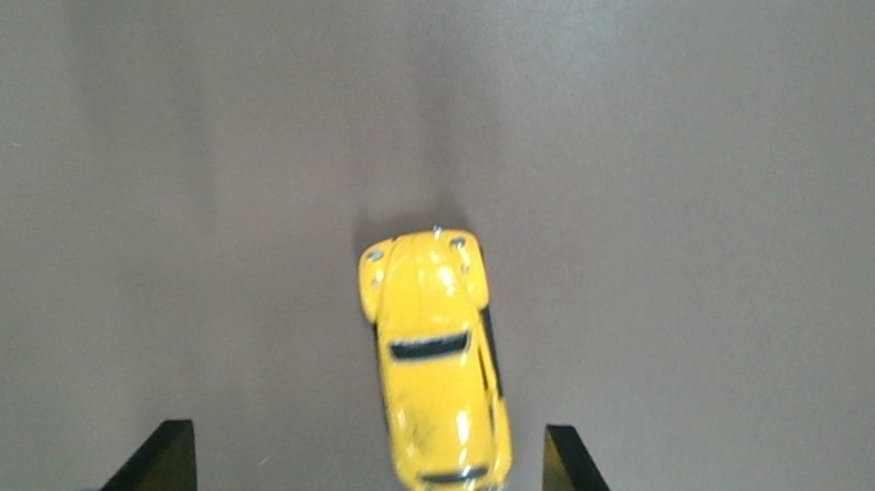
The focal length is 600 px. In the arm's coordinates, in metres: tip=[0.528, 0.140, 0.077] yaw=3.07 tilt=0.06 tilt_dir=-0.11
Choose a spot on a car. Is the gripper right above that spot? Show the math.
Car: pixel (421, 280)
Where the gripper would land: (389, 376)
Error right in the picture ≈ 0.012 m
Error up in the picture ≈ 0.033 m
Picture right, in the arm's axes = (cos(yaw), sin(yaw)) = (cos(3.07), sin(3.07)) = (-0.997, 0.072)
Picture up, in the arm's axes = (-sin(yaw), cos(yaw)) = (-0.072, -0.997)
Move = error right × picture right + error up × picture up = 0.012 × (-0.997, 0.072) + 0.033 × (-0.072, -0.997) = (-0.014, -0.032) m
New position = tip + move = (0.528, 0.140) + (-0.014, -0.032) = (0.514, 0.108) m
Distance to move = √((-0.014)² + (-0.032)²) = 0.035 m
Lined up (within 0.02 m)? 0.035 ≥ 0.02, so no
